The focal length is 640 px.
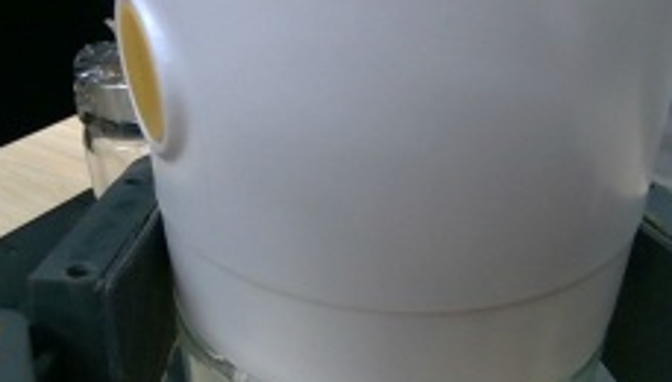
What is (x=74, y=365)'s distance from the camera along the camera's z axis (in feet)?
0.215

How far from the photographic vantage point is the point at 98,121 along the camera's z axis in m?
0.226

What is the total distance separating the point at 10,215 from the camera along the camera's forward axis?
14.06 inches

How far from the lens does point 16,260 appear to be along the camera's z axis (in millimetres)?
301

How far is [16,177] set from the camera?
39.3 cm

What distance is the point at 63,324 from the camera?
64 millimetres

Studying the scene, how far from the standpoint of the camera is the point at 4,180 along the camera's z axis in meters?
0.391

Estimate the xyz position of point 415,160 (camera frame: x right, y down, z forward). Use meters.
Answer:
(0.006, -0.002, 0.045)

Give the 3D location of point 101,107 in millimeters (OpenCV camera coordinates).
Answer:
(-83, -30, 222)

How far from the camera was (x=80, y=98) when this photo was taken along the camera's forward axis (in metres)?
0.226
